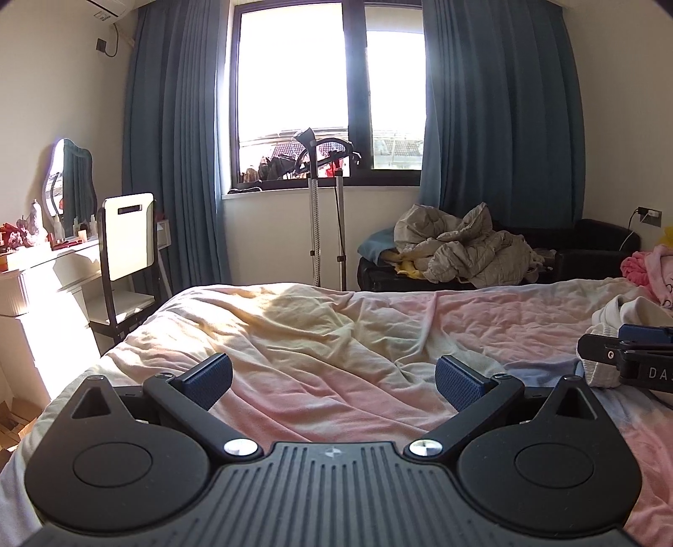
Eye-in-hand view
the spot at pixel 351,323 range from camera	1.8ft
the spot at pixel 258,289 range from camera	2.1ft
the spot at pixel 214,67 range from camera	4.8ft
